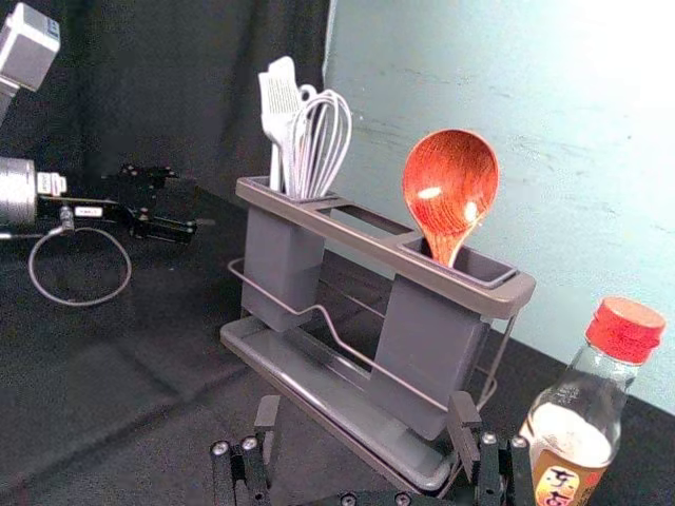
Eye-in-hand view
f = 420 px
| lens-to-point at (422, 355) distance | 264 millimeters |
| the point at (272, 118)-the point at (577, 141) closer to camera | the point at (272, 118) |
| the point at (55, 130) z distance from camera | 698 millimeters |
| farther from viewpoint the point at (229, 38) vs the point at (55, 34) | the point at (229, 38) |
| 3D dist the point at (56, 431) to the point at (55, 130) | 601 millimeters |
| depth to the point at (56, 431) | 287 millimeters |
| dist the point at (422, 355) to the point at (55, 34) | 328 millimeters |
